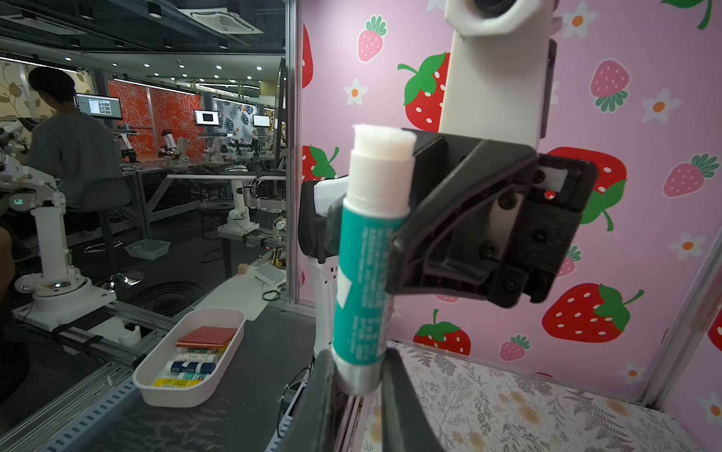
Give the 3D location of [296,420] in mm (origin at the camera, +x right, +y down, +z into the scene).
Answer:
(-16, 48, 65)

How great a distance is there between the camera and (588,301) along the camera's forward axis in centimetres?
65.8

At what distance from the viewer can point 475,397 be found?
0.621m

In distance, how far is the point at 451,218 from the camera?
9.8 centimetres

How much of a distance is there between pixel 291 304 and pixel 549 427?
75.0 cm

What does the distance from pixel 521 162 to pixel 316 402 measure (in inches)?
4.65

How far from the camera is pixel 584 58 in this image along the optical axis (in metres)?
0.536

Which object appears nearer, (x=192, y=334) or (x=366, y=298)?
(x=366, y=298)

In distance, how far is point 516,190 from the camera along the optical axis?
11.4 cm

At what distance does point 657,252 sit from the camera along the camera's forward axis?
59.2 cm

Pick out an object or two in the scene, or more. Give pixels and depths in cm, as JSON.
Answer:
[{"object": "glue stick", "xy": [371, 254], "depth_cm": 7.4}]

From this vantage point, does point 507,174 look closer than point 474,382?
Yes

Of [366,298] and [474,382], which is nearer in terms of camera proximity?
[366,298]

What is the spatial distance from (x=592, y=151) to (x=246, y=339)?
98.2 centimetres

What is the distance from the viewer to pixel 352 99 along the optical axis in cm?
68.5

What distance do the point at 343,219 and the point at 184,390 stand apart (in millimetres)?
649

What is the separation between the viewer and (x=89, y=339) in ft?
2.168

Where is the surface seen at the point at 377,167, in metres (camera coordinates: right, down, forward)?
(0.006, -0.014, 0.068)
